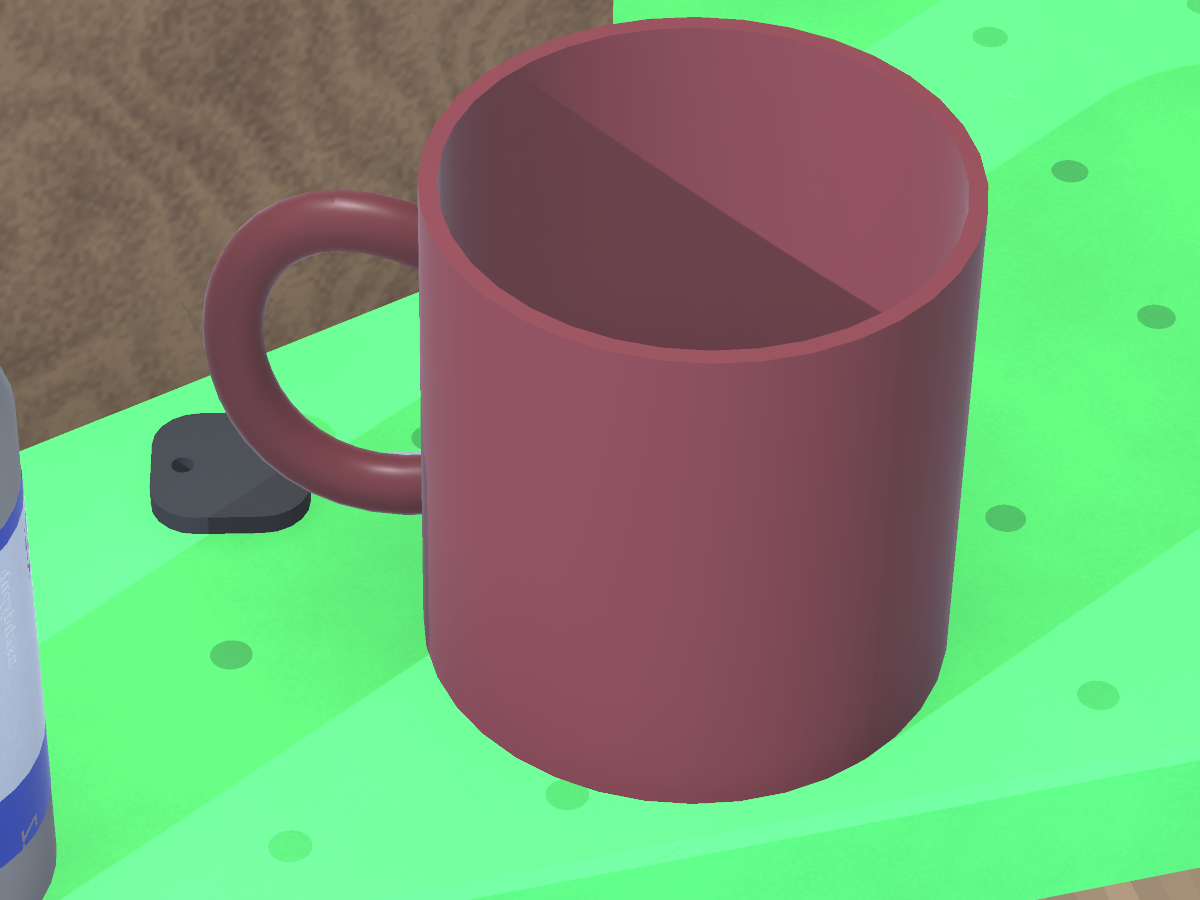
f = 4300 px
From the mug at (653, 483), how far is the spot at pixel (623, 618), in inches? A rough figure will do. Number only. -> 1
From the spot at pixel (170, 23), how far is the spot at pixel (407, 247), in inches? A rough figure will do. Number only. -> 3
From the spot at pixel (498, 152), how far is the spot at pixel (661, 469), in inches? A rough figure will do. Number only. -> 3
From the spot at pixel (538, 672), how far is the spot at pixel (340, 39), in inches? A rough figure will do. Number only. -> 5
